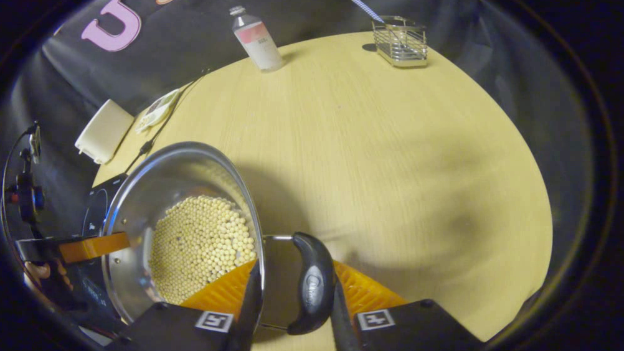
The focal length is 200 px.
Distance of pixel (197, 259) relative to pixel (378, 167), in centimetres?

24.3

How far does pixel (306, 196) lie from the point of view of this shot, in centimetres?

21.3

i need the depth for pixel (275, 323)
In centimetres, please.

14.2

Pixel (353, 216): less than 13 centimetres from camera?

No.

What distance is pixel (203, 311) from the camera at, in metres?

0.060

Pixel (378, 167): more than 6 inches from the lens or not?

Yes.

